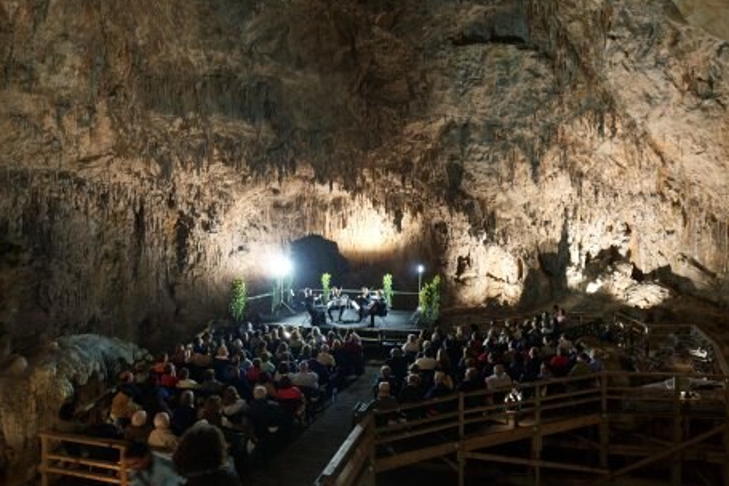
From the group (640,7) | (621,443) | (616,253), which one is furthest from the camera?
(616,253)

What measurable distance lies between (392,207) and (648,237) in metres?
8.72

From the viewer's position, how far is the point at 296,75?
15.4m

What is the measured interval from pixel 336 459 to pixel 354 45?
36.9 feet

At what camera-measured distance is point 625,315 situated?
46.3 feet

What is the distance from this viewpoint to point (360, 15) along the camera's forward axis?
44.7 feet

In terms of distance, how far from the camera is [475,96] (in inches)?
608

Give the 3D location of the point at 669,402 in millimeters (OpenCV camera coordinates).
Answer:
(4257, 2222, 7814)

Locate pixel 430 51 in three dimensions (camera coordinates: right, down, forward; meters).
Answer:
(1.66, -4.74, 14.31)

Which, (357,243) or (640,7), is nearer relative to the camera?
(640,7)

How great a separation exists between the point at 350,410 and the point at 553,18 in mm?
9377

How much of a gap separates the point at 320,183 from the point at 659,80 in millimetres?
11063

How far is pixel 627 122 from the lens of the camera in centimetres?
1406

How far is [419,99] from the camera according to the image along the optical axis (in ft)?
52.3

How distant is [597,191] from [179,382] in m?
12.8

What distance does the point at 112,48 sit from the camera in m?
12.8

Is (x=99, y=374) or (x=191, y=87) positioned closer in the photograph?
(x=99, y=374)

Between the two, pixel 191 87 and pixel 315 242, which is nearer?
pixel 191 87

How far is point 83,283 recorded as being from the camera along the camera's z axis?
16335 mm

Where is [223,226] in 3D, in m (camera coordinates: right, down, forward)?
(-4.69, -0.56, 19.82)

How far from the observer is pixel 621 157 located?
1512cm

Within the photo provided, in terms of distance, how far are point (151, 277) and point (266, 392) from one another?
11.4m

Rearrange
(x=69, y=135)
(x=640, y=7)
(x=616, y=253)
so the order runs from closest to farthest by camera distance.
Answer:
1. (x=640, y=7)
2. (x=69, y=135)
3. (x=616, y=253)
